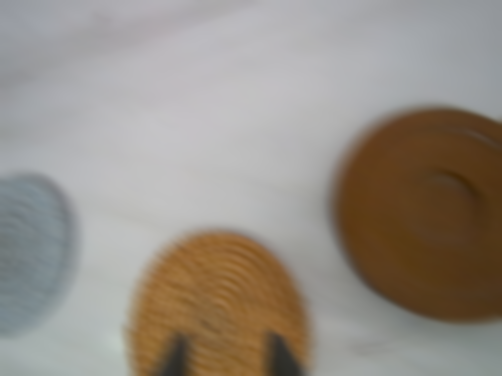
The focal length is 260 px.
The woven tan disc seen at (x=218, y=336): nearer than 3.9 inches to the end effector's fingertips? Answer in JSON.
{"value": true}
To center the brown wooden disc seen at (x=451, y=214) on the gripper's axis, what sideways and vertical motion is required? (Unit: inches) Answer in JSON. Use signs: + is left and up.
{"left_in": -4.8, "up_in": 0.8}
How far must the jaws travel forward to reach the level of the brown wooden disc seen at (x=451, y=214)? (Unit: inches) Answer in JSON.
{"value_in": 2.5}
